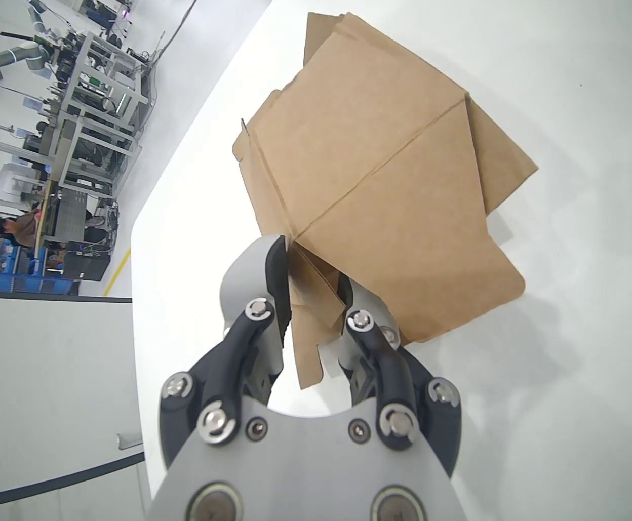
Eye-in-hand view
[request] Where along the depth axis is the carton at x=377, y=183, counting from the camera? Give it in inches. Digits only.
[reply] 3.6
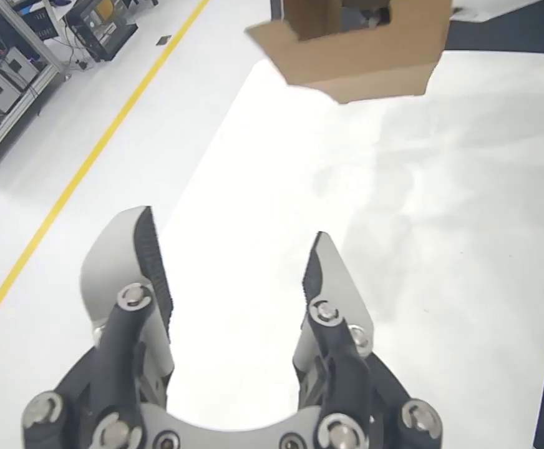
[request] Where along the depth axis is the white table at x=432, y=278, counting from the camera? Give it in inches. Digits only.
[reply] 16.5
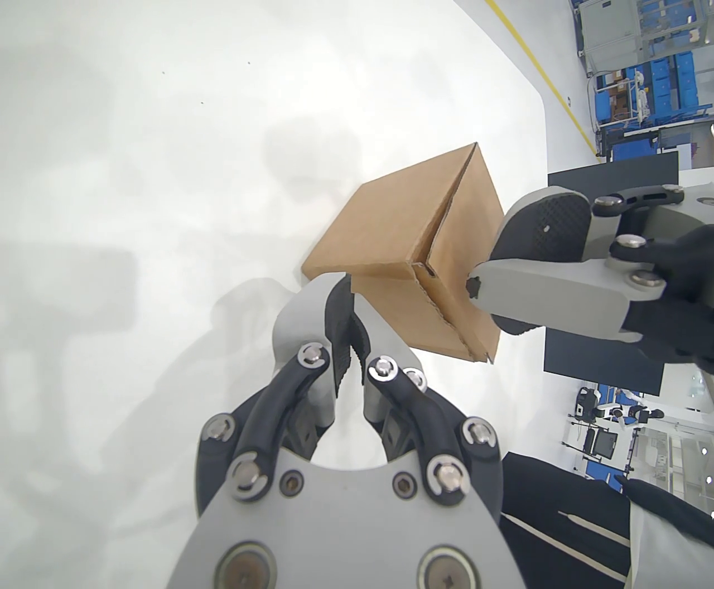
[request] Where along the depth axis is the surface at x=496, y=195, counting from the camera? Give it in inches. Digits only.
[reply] 5.8
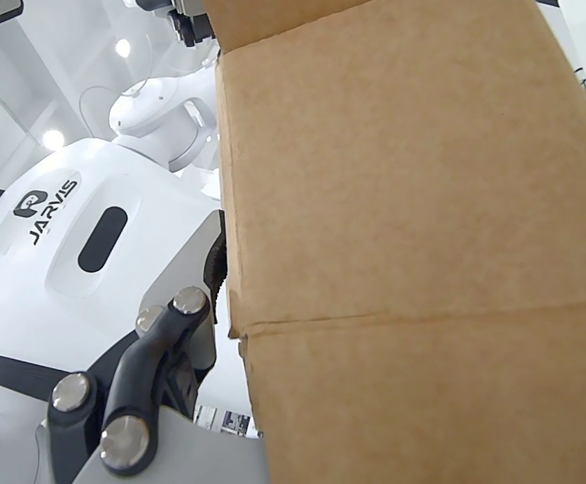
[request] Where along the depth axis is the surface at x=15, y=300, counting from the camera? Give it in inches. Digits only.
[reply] 10.2
